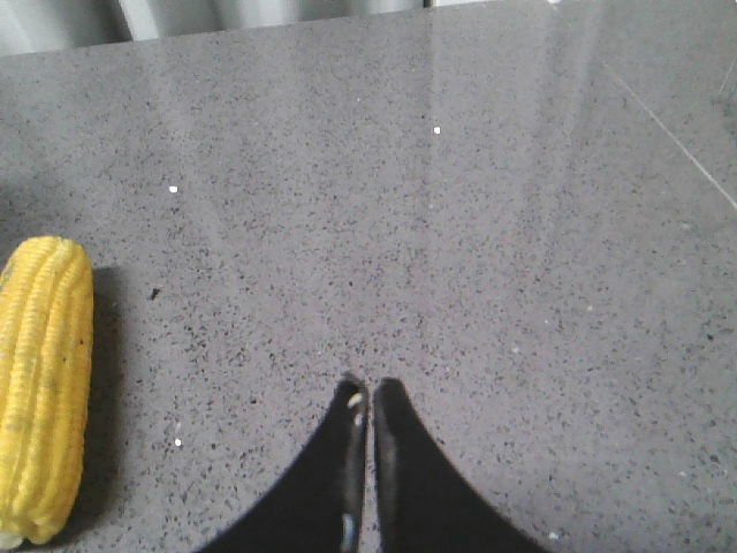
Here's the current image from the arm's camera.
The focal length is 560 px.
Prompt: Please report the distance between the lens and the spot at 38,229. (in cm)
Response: Close to 36.8 centimetres.

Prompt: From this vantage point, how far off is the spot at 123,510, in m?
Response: I'd say 0.237 metres.

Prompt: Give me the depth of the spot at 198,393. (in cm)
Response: It's 27.6 centimetres away.

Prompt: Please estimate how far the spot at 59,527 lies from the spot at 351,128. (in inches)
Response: 12.6 inches or so.

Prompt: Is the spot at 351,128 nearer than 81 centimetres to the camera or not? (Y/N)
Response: Y

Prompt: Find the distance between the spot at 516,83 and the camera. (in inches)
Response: The spot at 516,83 sits about 18.9 inches away.

